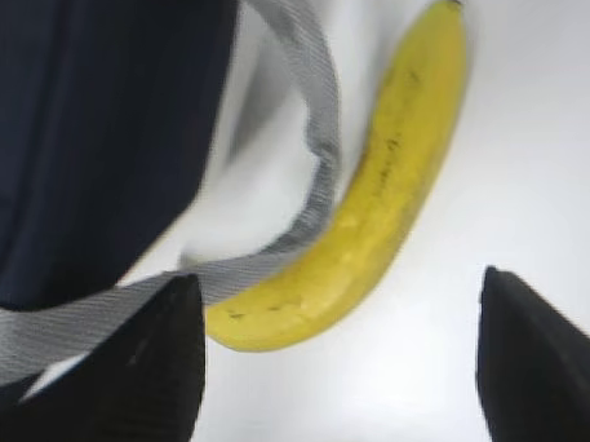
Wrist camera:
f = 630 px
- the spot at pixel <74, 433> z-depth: 0.074 m
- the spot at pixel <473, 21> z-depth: 0.332 m
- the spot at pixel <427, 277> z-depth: 0.336 m
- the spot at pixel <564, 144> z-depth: 0.314 m
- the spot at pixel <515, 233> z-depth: 0.321 m
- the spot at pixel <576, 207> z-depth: 0.311 m
